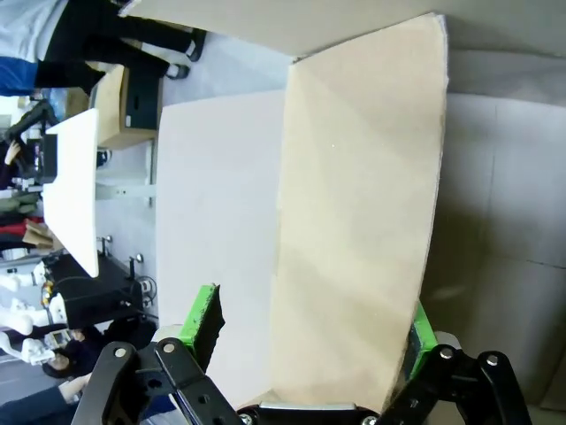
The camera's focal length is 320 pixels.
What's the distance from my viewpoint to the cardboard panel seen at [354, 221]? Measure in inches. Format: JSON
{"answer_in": 6.7}
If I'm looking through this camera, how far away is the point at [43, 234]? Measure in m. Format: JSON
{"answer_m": 4.516}
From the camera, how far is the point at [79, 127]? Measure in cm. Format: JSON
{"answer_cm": 112.8}
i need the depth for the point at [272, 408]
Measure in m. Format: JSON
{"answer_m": 0.081}
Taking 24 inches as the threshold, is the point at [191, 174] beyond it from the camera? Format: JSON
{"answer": false}
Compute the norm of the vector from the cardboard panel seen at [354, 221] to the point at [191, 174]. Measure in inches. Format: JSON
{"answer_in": 13.4}
